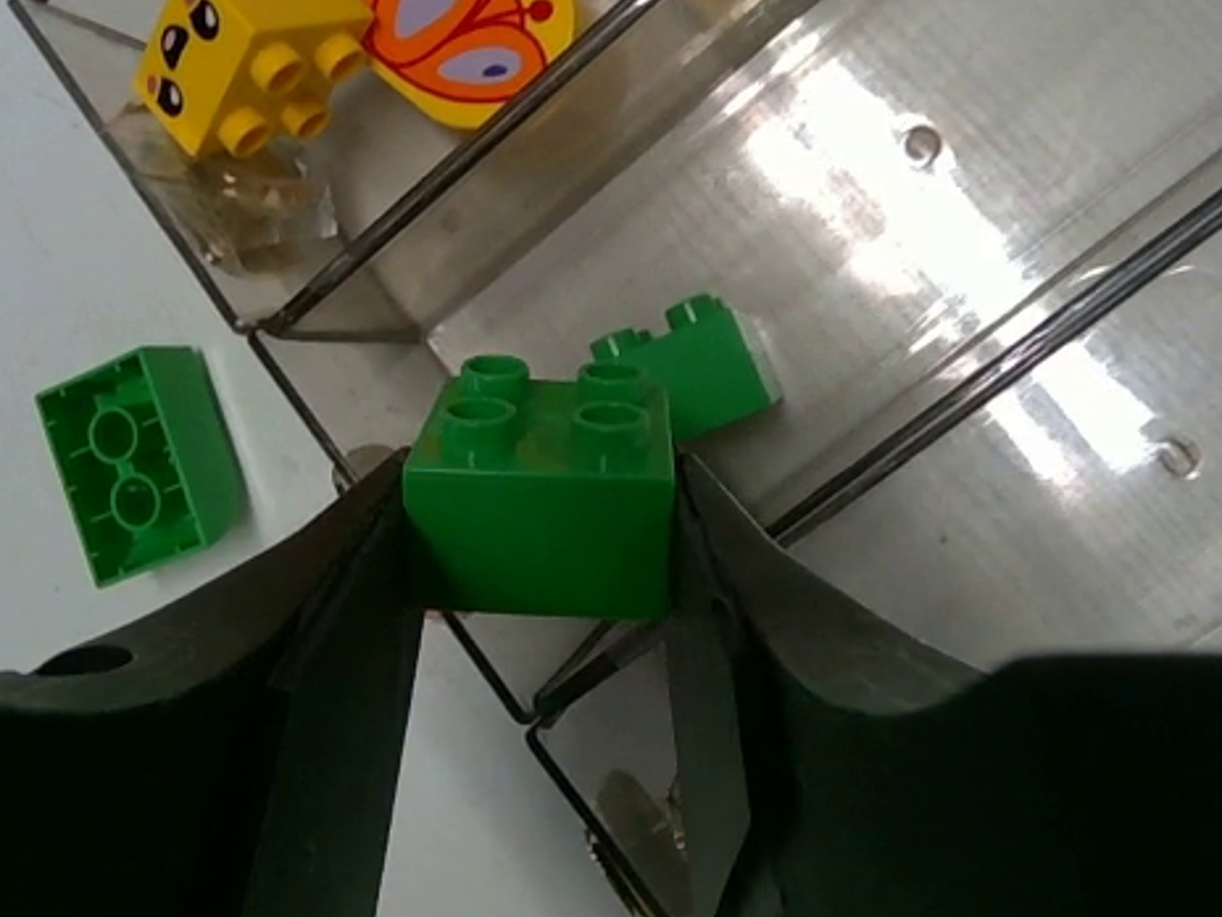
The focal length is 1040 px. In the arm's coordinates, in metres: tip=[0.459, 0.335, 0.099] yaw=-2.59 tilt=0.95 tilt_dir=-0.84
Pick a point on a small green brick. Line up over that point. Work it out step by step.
Small green brick: pixel (143, 449)
Going straight down, the gripper lands at: (547, 475)
Gap right in the picture ~ -0.112 m
Gap up in the picture ~ -0.001 m
Picture right, in the arm's axes = (cos(yaw), sin(yaw)) = (cos(-2.59), sin(-2.59)) = (-0.852, -0.524)
Picture up, in the arm's axes = (-sin(yaw), cos(yaw)) = (0.524, -0.852)
Move = gap right * picture right + gap up * picture up = -0.112 * (-0.852, -0.524) + (-0.001) * (0.524, -0.852) = (0.095, 0.060) m
New position = tip + move = (0.459, 0.335) + (0.095, 0.060) = (0.554, 0.395) m
Length of the move = sqrt(0.095**2 + 0.060**2) = 0.112 m
Lined up to begin with (within 0.02 m)? 0.112 >= 0.02, so no
